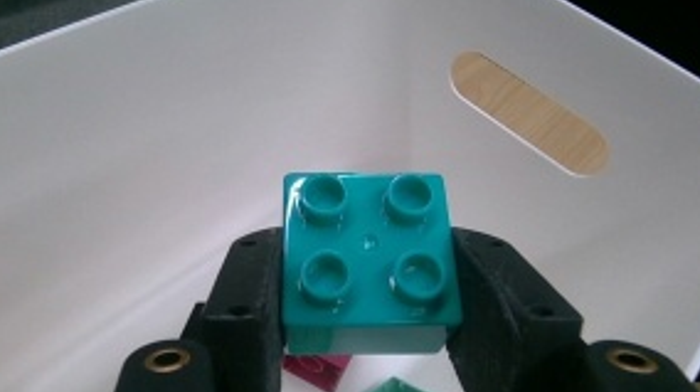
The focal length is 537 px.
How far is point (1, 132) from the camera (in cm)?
16.2
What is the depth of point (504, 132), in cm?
25.5
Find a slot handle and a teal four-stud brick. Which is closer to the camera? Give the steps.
Slot handle: pixel (528, 112), depth ≈ 40.9 cm
Teal four-stud brick: pixel (369, 262), depth ≈ 9.9 cm
Comparison: 9.9 < 40.9
Answer: teal four-stud brick
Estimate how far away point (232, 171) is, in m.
0.26
